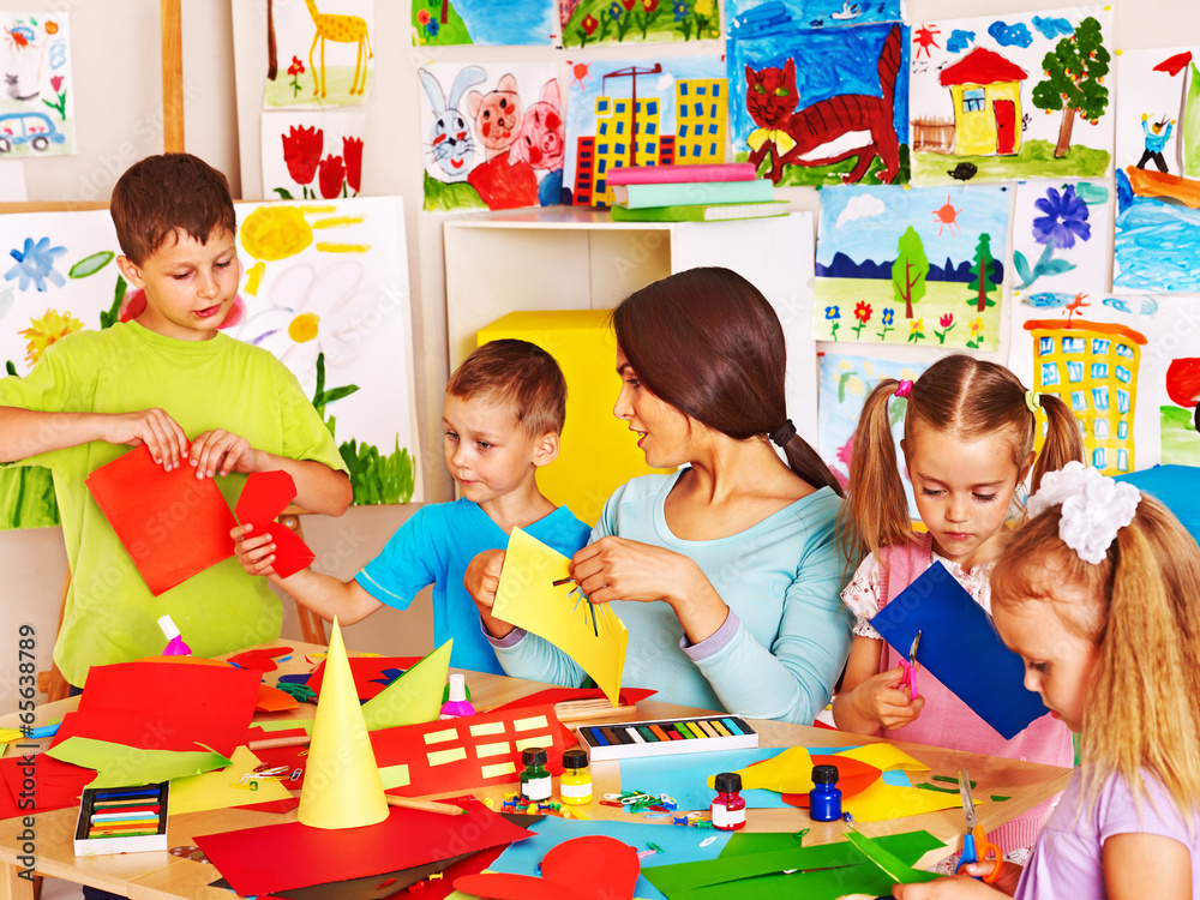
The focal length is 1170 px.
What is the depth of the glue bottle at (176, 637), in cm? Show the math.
Edge pixels: (166, 614), (174, 655)
Real span ≈ 5.7 cm
Apparent span = √((174 − 166)² + (655 − 614)²) = 42 px
Depth = focal length × real span ÷ apparent span = 1170 × 5.7 ÷ 42 = 158.8 cm
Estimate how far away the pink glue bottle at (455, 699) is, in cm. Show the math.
Edge pixels: (457, 673), (457, 716)
Real span ≈ 5.3 cm
Apparent span = 716 − 673 = 43 px
Depth = focal length × real span ÷ apparent span = 1170 × 5.3 ÷ 43 = 144.2 cm
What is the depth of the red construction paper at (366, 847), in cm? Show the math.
Edge pixels: (216, 868), (515, 824)
Real span ≈ 28.9 cm
Apparent span = √((515 − 216)² + (868 − 824)²) = 302 px
Depth = focal length × real span ÷ apparent span = 1170 × 28.9 ÷ 302 = 112.0 cm
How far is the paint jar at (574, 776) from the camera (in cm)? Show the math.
Edge pixels: (576, 747), (576, 805)
Real span ≈ 5.9 cm
Apparent span = 805 − 747 = 58 px
Depth = focal length × real span ÷ apparent span = 1170 × 5.9 ÷ 58 = 119.0 cm
